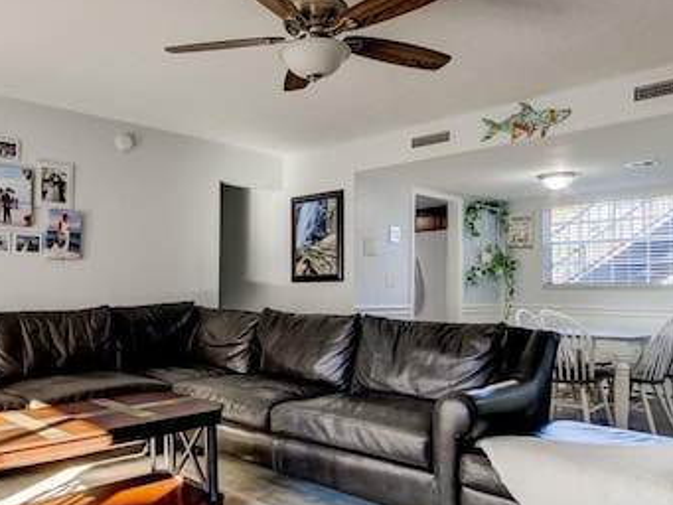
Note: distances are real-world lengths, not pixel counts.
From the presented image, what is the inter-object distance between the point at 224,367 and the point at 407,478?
1.97 m

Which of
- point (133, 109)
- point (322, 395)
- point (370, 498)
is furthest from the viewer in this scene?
point (133, 109)

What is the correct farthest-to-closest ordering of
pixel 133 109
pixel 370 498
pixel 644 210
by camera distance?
pixel 644 210
pixel 133 109
pixel 370 498

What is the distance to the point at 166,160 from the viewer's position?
16.9ft

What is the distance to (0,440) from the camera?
6.98 feet

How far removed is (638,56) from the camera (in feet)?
12.5

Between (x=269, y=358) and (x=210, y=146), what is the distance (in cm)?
232

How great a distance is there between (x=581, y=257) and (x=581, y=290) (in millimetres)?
375

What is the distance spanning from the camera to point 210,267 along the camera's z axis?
5.53 m

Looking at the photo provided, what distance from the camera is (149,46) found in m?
3.30

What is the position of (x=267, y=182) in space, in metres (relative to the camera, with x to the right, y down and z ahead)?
(-0.73, -0.72, 6.13)

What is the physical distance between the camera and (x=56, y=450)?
7.07ft

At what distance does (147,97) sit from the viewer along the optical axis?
422 cm

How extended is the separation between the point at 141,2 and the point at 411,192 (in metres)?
4.07

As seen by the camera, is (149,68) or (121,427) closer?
(121,427)

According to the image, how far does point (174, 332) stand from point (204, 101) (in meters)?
1.80

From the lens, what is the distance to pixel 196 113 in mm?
4660

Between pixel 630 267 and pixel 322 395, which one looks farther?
pixel 630 267

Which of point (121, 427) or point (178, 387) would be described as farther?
point (178, 387)

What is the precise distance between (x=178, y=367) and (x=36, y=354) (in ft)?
3.39

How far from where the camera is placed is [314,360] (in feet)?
12.7

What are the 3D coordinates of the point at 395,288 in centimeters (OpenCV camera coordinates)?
(55, 36, 622)

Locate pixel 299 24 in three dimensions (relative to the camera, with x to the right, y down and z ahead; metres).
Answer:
(-0.16, -0.91, 2.42)
